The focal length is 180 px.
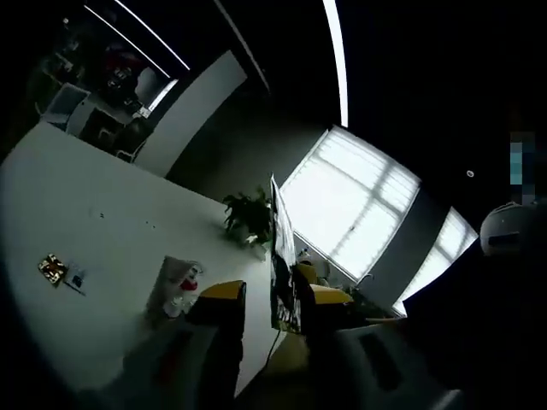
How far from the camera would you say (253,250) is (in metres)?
1.15

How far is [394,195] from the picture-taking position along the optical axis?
7.283ft

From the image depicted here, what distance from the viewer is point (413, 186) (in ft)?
6.99

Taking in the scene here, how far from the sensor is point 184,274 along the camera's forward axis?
10.71 inches

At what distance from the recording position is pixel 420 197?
6.618 ft

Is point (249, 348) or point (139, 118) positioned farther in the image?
point (139, 118)

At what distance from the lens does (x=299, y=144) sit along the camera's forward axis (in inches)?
110.92

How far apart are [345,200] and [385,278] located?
4.179 feet

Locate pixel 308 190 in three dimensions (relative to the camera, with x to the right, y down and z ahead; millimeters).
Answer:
(480, -208, 2669)

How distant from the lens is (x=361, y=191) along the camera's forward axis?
2.42m

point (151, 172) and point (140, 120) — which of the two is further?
point (151, 172)

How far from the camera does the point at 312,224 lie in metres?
2.54

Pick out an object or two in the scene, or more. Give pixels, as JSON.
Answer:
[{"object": "big white table", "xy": [94, 256]}, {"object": "packet", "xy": [280, 256]}]

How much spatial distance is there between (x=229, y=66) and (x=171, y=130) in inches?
56.47

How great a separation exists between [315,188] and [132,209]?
2.42 metres

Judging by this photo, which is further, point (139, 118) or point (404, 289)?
point (404, 289)

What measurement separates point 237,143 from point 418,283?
3793 millimetres

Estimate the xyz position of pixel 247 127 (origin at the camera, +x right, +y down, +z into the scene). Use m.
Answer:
(-0.557, -1.457, 3.161)
